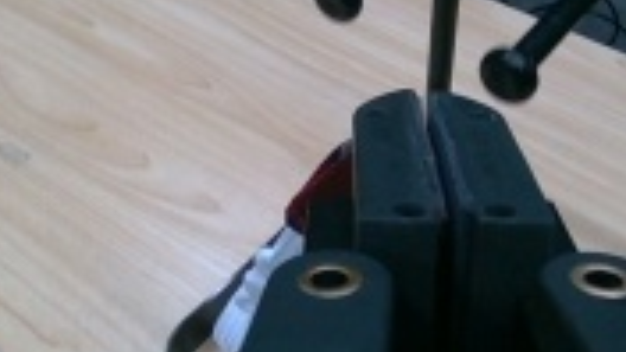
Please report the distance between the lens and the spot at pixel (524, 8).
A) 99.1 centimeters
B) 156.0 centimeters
B
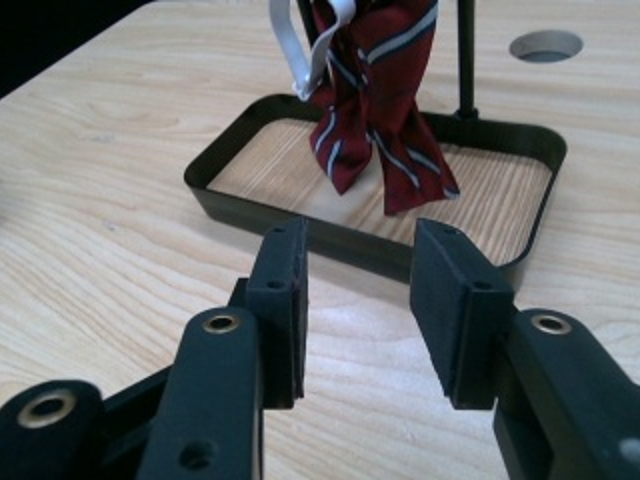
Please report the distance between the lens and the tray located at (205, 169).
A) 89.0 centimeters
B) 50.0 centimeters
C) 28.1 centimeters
C
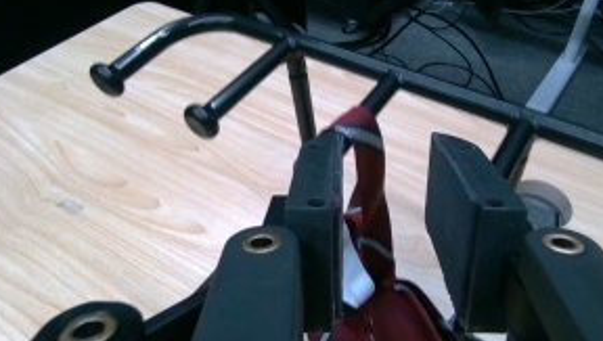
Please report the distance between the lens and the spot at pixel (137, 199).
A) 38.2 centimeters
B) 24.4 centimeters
A
